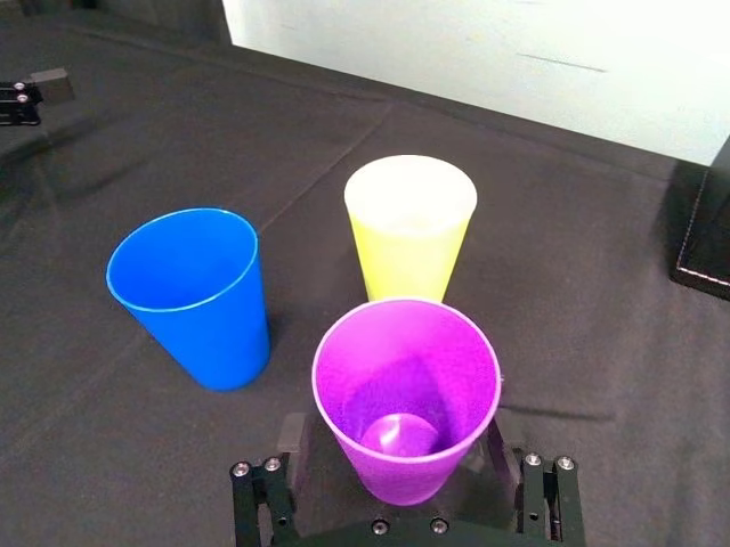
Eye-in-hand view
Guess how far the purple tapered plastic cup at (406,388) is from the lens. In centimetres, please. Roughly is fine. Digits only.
21
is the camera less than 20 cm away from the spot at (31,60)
No
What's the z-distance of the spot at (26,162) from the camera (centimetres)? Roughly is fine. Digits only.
40
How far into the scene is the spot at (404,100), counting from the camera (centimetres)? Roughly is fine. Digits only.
45
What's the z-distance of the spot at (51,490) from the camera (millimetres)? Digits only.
208
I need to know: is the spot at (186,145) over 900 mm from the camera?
No
